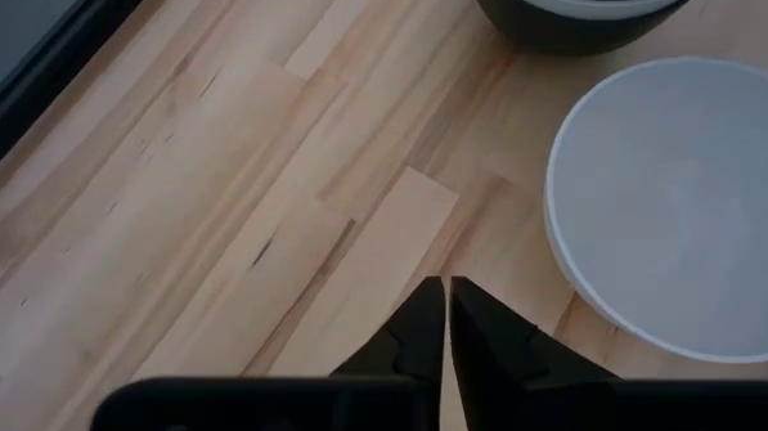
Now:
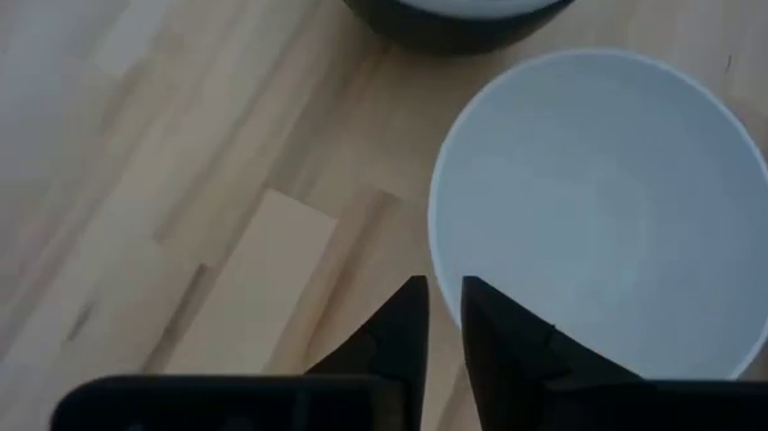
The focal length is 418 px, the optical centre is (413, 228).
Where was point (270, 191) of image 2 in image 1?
[408, 168]
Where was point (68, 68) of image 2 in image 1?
[270, 70]
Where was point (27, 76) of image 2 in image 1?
[244, 76]
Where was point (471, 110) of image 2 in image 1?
[588, 97]
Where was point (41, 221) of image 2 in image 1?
[243, 178]
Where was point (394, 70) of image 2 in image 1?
[515, 76]
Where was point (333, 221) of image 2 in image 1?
[457, 196]
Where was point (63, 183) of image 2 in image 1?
[259, 151]
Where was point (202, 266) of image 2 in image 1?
[352, 221]
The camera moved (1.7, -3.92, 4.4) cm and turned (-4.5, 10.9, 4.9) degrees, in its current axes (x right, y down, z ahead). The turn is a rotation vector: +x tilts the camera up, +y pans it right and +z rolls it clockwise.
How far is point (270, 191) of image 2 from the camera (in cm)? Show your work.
Match in image 1: (408, 168)
Lens distortion: small
With the camera's turn undone = (408, 168) rotated by (4.5, -10.9, -4.9) degrees = (320, 136)
Parallax in y = 136 − 191 = -55 px
Pixels from centre = 136 − 228 = -92 px
Depth = (focal length × move down − pixels from centre × move ahead) ÷ parallax = (418 × (-3.92) − (-92) × 4.4) ÷ (-55) = (-1638.56 − (-404.8)) ÷ (-55) = -1233.76 ÷ (-55) = 22.4 cm
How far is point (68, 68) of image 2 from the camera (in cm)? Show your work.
Match in image 1: (270, 70)
Lens distortion: small
With the camera's turn undone = (270, 70) rotated by (4.5, -10.9, -4.9) degrees = (150, 32)
Parallax in x = 150 − 68 = 82 px
Pixels from centre = 150 − 413 = -263 px
Depth = (focal length × move right − pixels from centre × move ahead) ÷ parallax = (418 × 1.7 − (-263) × 4.4) ÷ 82 = (710.6 − (-1157.2)) ÷ 82 = 1867.8 ÷ 82 = 22.8 cm
